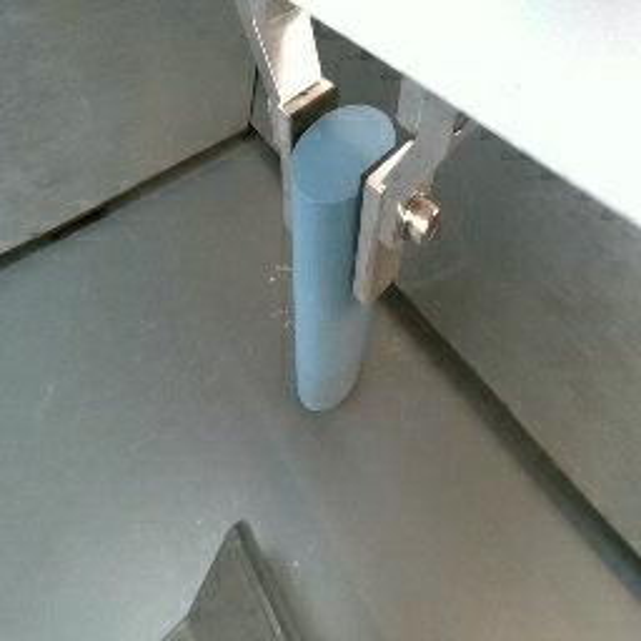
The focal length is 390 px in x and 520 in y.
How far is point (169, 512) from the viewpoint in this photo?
17.2 cm

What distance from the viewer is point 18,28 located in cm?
23.8

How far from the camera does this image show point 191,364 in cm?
20.9

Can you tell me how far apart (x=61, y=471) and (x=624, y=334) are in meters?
0.25

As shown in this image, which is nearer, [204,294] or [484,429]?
[484,429]

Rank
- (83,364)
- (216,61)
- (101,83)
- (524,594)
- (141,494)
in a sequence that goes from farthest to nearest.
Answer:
(216,61), (101,83), (83,364), (141,494), (524,594)

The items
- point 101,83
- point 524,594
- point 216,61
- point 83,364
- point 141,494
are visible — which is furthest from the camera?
point 216,61

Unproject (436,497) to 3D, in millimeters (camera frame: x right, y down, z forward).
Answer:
(55, 58, 174)

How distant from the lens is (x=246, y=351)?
0.697ft

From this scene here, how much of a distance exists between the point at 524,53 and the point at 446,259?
0.469 feet

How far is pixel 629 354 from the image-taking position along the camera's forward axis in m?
0.16

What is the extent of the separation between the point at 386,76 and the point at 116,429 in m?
0.21

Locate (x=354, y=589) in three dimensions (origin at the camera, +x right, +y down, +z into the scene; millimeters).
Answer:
(17, 80, 157)

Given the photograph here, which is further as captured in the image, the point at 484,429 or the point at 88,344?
the point at 88,344

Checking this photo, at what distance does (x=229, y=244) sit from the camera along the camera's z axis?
253 mm

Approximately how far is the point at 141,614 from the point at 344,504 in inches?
3.46

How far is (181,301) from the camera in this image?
9.07 inches

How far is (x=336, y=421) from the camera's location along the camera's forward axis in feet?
0.63

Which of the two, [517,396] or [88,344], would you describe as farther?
[88,344]

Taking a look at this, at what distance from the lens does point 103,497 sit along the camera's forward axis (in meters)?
0.18

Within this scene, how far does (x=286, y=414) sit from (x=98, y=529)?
91 millimetres

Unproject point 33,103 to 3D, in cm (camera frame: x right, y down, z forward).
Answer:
(-17.5, -10.3, 24.4)

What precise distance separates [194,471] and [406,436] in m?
0.10
